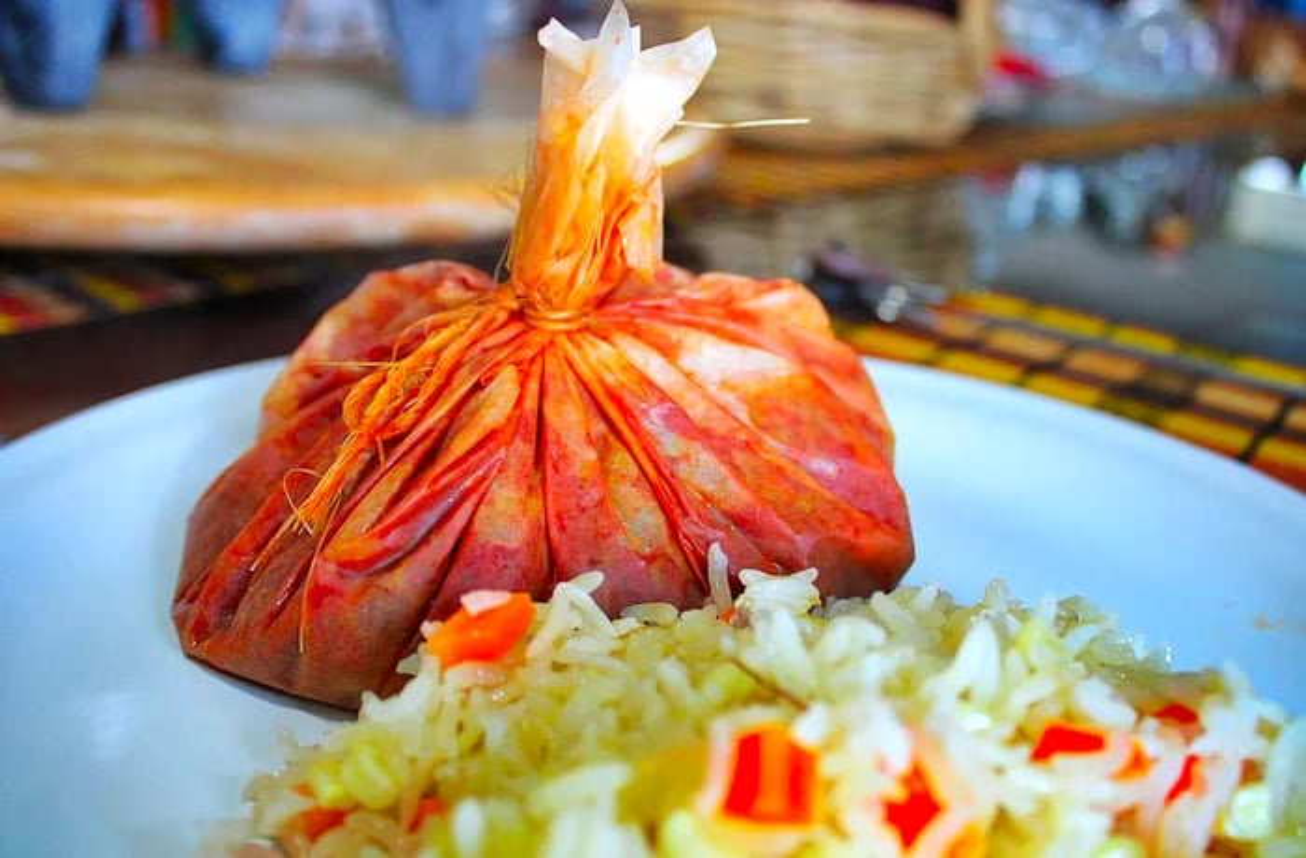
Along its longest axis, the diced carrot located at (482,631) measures 0.6 in.
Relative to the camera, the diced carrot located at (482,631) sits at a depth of 10.0 in.
